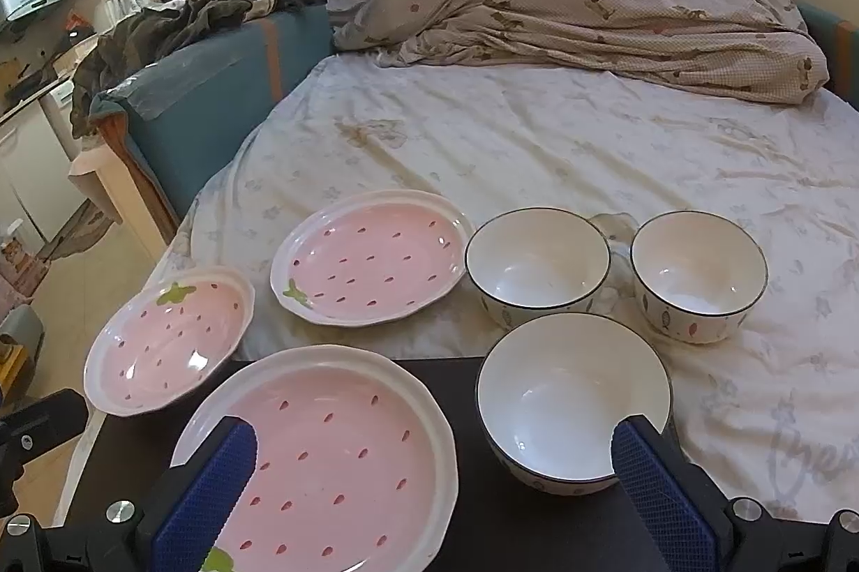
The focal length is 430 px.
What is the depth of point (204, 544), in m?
0.07
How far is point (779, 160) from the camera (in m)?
0.45
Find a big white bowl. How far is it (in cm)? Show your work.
Location: (535, 263)
Opposite edges: (470, 278), (608, 247)
Size in the image = √((608 - 470)² + (278 - 247)²) = 141 px
True size ≈ 11.4 cm
Depth = focal length × true size / size in the image = 430 × 11.4 / 141 = 34.8 cm
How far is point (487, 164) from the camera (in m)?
0.51
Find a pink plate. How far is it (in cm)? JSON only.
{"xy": [341, 515], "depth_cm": 22.9}
